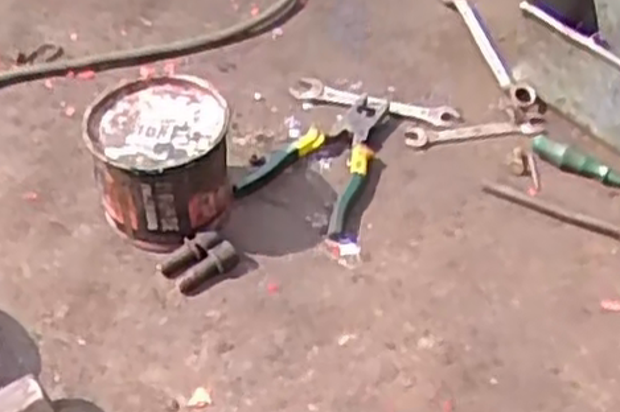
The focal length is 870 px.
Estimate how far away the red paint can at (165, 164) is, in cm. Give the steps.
Opposite edges: (156, 75), (156, 251)
True span ≈ 16.1 cm
Span in pixels = 251 - 75 = 176 px
Depth = focal length × true span / span in pixels = 870 × 16.1 / 176 = 79.6 cm
